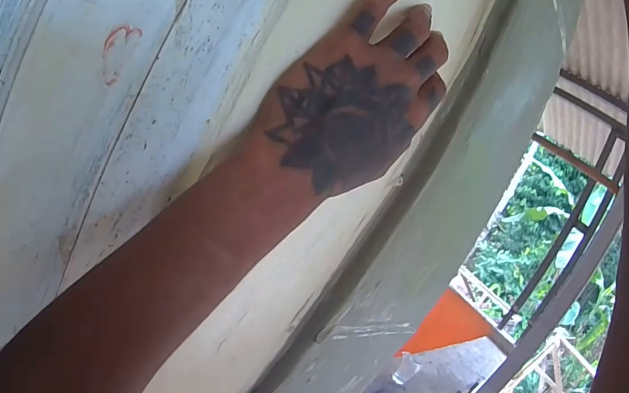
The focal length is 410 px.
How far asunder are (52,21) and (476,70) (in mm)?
347

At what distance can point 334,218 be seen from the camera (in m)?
0.341

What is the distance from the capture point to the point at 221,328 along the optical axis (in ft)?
1.082

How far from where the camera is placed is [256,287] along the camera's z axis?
1.073ft

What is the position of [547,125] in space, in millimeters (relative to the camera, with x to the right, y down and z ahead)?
(2183, -613, 3287)

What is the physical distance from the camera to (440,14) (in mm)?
292

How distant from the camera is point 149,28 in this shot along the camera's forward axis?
0.175m

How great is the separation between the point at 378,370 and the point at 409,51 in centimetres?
51.4

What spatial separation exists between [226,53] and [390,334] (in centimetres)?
45.5

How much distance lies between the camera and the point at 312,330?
1.319 feet

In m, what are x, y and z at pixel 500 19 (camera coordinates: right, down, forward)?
(0.189, -0.166, 0.343)

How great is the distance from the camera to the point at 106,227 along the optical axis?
0.215 metres

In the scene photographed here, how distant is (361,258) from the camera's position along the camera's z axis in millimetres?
390

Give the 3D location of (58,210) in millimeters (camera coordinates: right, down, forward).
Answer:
(-138, 8, 191)

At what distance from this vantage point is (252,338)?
363 mm

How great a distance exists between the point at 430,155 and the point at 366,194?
0.237 feet
